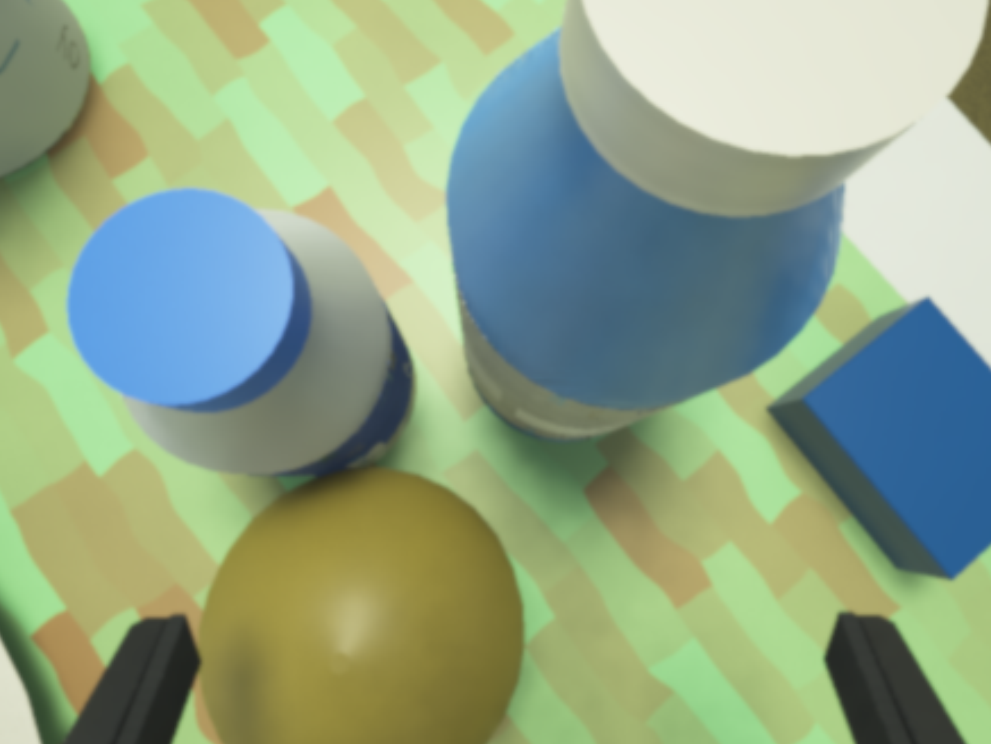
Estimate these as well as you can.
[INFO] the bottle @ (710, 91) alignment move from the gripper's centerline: 0.013 m to the right; 0.079 m up.
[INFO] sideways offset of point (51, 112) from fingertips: 0.122 m to the left.
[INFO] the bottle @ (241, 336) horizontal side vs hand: Left.
